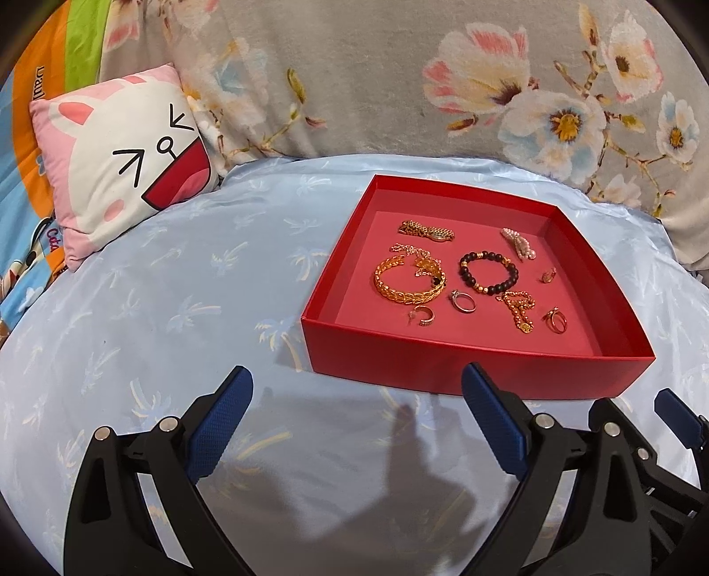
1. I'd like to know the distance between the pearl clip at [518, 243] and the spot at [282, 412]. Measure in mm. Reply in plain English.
The 3D distance between the pearl clip at [518, 243] and the spot at [282, 412] comes to 283 mm.
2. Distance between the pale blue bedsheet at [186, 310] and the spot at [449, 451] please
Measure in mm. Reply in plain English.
The pale blue bedsheet at [186, 310] and the spot at [449, 451] sit about 222 mm from each other.
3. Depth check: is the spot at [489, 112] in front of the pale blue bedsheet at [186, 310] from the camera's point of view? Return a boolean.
false
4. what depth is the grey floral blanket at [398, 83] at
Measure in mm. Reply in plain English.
The camera's distance to the grey floral blanket at [398, 83] comes out to 348 mm.
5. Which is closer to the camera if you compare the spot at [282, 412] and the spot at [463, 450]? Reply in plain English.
Of the spot at [282, 412] and the spot at [463, 450], the lower depth value goes to the spot at [463, 450].
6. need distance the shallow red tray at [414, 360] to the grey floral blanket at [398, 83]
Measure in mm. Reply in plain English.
The 3D distance between the shallow red tray at [414, 360] and the grey floral blanket at [398, 83] comes to 427 mm.
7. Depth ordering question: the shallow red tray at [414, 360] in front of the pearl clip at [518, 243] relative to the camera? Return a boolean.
true
